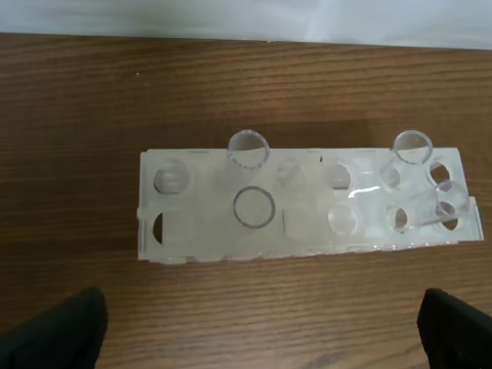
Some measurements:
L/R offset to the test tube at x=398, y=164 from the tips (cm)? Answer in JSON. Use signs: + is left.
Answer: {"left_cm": -7.1}
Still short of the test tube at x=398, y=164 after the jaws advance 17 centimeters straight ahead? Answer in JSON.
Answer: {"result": false}
